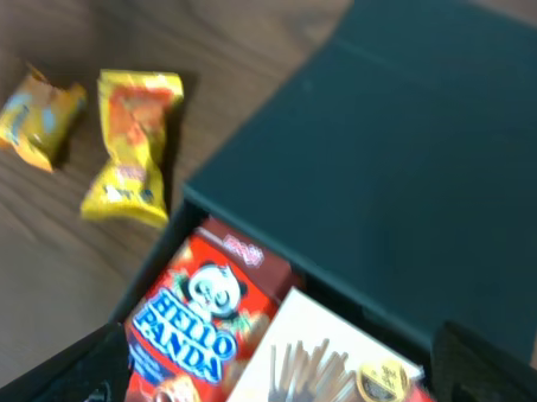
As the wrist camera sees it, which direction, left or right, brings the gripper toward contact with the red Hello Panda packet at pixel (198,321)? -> left
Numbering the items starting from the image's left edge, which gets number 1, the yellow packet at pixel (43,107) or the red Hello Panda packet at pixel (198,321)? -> the yellow packet
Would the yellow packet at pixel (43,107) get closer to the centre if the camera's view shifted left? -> yes
